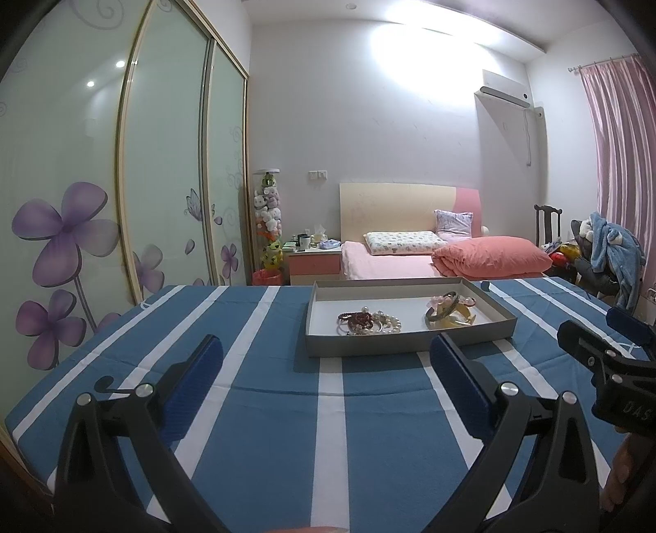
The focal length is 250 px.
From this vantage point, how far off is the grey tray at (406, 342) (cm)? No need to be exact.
Maybe 31 cm.
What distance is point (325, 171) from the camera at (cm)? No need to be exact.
It's about 225 cm away.
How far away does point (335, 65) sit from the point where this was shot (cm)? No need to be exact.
Approximately 194 cm.
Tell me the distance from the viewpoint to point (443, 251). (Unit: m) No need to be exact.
1.54 m or so.
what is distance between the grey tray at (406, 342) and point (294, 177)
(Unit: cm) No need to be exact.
My estimate is 221 cm.
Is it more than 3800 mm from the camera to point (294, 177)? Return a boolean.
false
